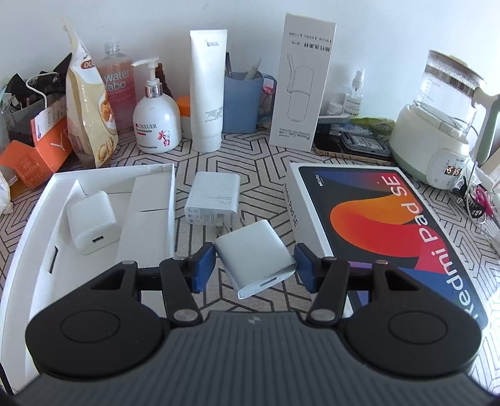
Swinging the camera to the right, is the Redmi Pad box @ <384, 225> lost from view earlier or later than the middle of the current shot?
later
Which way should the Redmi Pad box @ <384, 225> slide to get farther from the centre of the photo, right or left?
right
